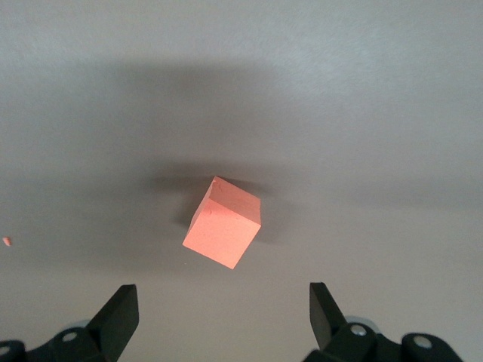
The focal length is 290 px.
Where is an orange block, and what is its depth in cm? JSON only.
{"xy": [223, 224], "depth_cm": 28.7}
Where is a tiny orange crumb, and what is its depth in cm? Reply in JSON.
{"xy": [7, 241], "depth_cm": 37.7}
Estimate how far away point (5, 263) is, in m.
0.389
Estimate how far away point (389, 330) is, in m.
0.404
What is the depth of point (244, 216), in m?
0.283
